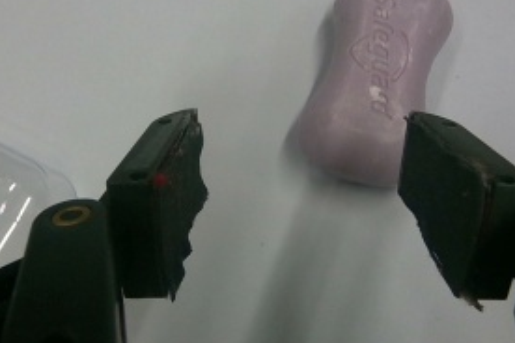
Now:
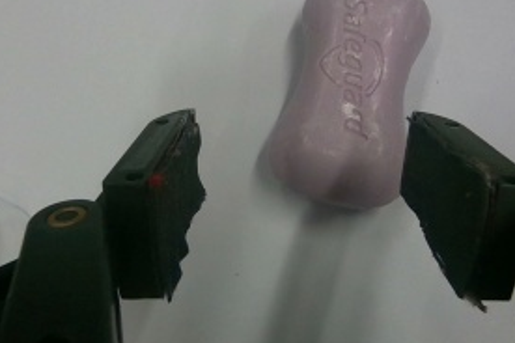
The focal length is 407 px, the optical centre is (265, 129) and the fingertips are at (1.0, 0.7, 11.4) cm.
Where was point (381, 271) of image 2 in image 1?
[399, 247]
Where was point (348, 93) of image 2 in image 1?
[375, 78]
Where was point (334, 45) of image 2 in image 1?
[364, 35]
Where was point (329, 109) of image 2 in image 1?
[357, 91]
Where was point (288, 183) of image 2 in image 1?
[315, 159]
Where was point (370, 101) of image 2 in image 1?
[395, 86]
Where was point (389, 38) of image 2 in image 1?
[414, 30]
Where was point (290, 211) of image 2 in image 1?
[316, 186]
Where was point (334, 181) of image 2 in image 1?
[359, 158]
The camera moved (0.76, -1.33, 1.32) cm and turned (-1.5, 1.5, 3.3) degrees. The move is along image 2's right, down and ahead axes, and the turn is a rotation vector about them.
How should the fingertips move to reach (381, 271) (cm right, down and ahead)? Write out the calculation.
Same point in image 1: (399, 247)
Lens distortion: small
With the camera's turn undone = (399, 247) rotated by (1.5, -1.5, -3.3) degrees = (393, 227)
Parallax in y = 227 - 271 = -44 px
Pixels from centre = 227 - 129 = 98 px
Depth = (focal length * move down - pixels from centre * move ahead) / parallax = (407 * (-1.33) - 98 * 1.32) / (-44) = (-541.31 - 129.36) / (-44) = -670.67 / (-44) = 15.2 cm
Right of the camera = (x - centre x) * depth / focal length = (381 - 265) * 15.2 / 407 = 4.3 cm
Down from the camera = (y - centre y) * depth / focal length = (271 - 129) * 15.2 / 407 = 5.3 cm
Offset = (right, down, depth) - fingertips = (4.3, 5.3, 15.2) - (1.0, 0.7, 11.4) = (3.3, 4.6, 3.8) cm
Between the fingers? no
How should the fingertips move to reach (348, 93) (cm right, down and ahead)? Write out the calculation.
Same point in image 1: (375, 78)
Lens distortion: small
With the camera's turn undone = (375, 78) rotated by (1.5, -1.5, -3.3) degrees = (361, 62)
Parallax in y = 62 - 93 = -31 px
Pixels from centre = 62 - 129 = -67 px
Depth = (focal length * move down - pixels from centre * move ahead) / parallax = (407 * (-1.33) - (-67) * 1.32) / (-31) = (-541.31 - (-88.44)) / (-31) = -452.87 / (-31) = 14.6 cm
Right of the camera = (x - centre x) * depth / focal length = (348 - 265) * 14.6 / 407 = 3.0 cm
Down from the camera = (y - centre y) * depth / focal length = (93 - 129) * 14.6 / 407 = -1.3 cm
Offset = (right, down, depth) - fingertips = (3.0, -1.3, 14.6) - (1.0, 0.7, 11.4) = (2.0, -2.0, 3.2) cm
Between the fingers? no
